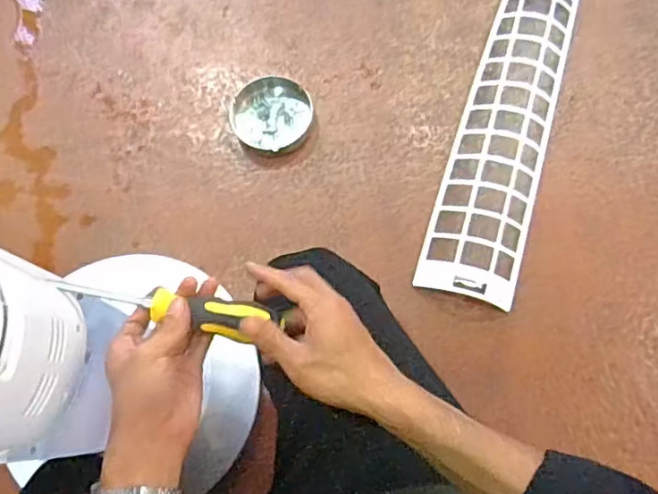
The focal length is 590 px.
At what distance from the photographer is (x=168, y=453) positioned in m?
0.428

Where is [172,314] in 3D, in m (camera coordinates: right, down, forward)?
(-0.122, 0.053, 0.459)

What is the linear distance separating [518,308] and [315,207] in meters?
0.313

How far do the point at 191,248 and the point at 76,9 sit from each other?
17.44 inches

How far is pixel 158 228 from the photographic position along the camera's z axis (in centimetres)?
86.3

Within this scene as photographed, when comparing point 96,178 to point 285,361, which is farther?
point 96,178

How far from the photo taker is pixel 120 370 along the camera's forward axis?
43.4cm

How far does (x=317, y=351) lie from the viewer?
42.9cm

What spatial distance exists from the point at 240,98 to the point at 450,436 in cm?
61.5

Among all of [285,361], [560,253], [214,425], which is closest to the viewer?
[285,361]

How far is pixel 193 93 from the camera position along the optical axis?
913 millimetres

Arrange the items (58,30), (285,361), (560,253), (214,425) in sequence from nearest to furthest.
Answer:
(285,361), (214,425), (560,253), (58,30)

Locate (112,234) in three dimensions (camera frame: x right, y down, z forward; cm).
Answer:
(-31.6, -1.8, 85.7)

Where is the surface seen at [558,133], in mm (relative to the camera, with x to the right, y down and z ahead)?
(331, -163, 849)

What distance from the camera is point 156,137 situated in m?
0.893

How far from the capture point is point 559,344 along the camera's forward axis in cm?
77.5

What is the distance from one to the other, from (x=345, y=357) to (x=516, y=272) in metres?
0.438

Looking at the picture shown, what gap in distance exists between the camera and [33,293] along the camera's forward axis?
0.431 meters

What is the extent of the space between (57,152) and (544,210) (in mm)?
723

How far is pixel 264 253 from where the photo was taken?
849 mm

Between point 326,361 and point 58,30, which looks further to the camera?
point 58,30

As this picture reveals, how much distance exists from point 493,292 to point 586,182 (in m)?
0.223
